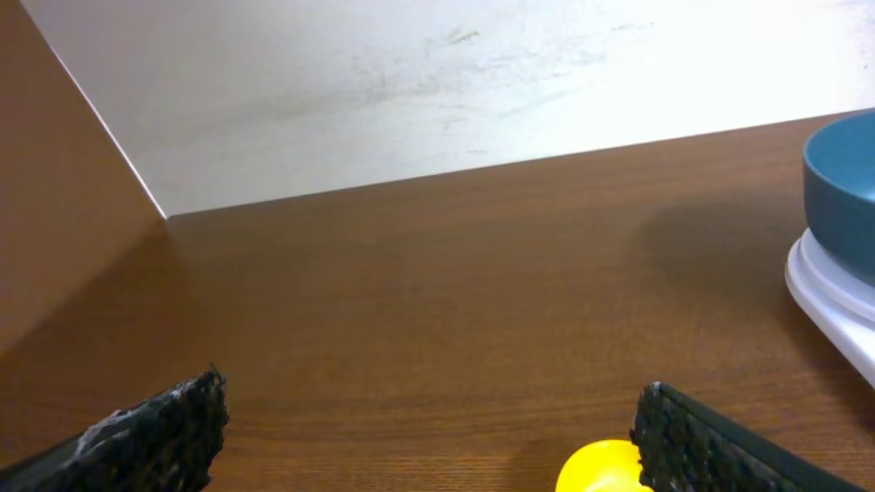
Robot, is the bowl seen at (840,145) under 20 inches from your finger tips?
yes
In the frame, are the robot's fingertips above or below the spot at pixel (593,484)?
above
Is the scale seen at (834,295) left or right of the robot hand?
right
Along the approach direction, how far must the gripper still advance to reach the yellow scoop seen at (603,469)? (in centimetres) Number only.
7.4
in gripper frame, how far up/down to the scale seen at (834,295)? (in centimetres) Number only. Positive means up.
-7.2
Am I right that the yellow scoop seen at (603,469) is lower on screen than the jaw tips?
yes
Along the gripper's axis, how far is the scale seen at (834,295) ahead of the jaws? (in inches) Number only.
6.2
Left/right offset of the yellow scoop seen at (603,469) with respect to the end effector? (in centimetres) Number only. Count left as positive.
-8.1
